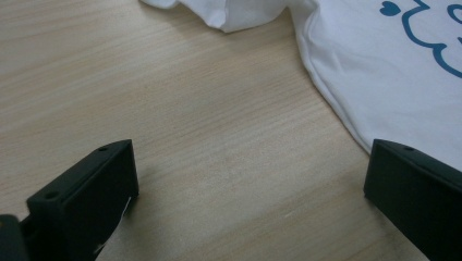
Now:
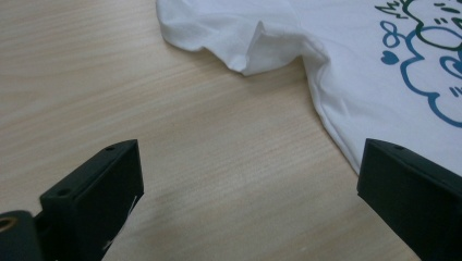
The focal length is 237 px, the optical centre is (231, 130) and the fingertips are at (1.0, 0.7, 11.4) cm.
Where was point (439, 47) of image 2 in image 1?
out of view
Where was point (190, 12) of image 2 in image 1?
out of view
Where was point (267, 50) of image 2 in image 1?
[248, 1]
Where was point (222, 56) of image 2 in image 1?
[200, 11]
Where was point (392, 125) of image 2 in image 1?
[391, 80]
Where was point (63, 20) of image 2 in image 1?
out of view
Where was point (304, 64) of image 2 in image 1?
[292, 17]
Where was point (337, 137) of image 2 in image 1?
[328, 94]
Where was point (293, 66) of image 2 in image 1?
[281, 22]
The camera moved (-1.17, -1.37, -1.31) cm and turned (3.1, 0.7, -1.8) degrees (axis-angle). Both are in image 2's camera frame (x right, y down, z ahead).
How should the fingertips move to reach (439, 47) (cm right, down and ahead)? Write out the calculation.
Match in image 1: out of view, so can't triangulate
Depth by eye ≈ 16.6 cm
Right of the camera ≈ 14.7 cm
Down from the camera ≈ -5.9 cm
Offset = (right, down, depth) - fingertips = (14.7, -5.9, 16.6) - (1.0, 0.7, 11.4) = (13.7, -6.6, 5.2) cm
Between the fingers? no
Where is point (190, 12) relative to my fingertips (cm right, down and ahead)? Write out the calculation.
Match in image 1: out of view, so can't triangulate
Depth by eye ≈ 17.5 cm
Right of the camera = (x - centre x) × depth / focal length = (190 - 231) × 17.5 / 237 = -3.0 cm
Down from the camera = (y - centre y) × depth / focal length = (12 - 130) × 17.5 / 237 = -8.7 cm
Offset = (right, down, depth) - fingertips = (-3.0, -8.7, 17.5) - (1.0, 0.7, 11.4) = (-4.0, -9.4, 6.1) cm
Between the fingers? no
